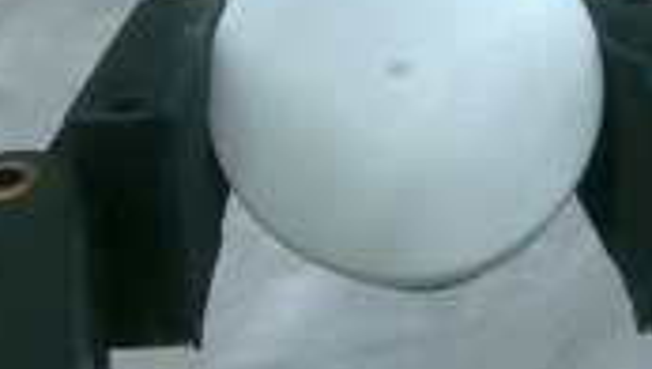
Operator: When you look at this picture and think about how far things are from the camera, which would you say is nearer, the spot at <386, 114> or the spot at <480, 355>?
Robot: The spot at <386, 114>.
Operator: how far is the spot at <540, 167> from the round white cap near <405, 80> in real life
Robot: About 1.8 centimeters.
Operator: From the camera, how far is the spot at <646, 201>?
Robot: About 8.4 centimeters.
Operator: Find the depth of the round white cap near <405, 80>.
Robot: About 9.2 centimeters.
